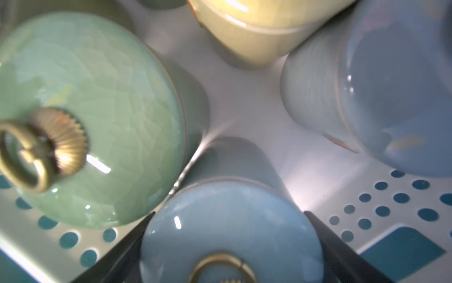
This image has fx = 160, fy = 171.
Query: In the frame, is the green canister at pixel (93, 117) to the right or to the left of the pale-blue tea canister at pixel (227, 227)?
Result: left
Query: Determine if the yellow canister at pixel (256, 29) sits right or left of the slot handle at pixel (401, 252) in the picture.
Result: left
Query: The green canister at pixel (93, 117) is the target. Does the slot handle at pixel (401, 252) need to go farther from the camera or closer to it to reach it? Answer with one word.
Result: closer
